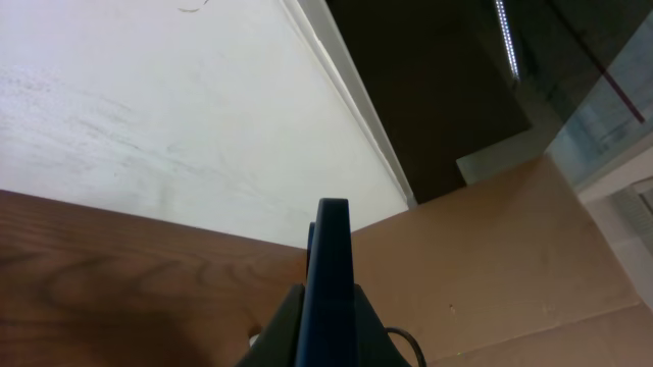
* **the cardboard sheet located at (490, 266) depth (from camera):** 35.1 inches.
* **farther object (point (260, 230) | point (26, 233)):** Point (260, 230).
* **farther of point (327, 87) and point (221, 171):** Point (221, 171).
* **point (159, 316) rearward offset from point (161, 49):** 8.2 inches.
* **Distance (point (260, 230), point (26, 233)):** 17.7 inches.
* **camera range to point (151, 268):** 19.0 inches.
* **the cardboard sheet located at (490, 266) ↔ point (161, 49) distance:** 35.9 inches.
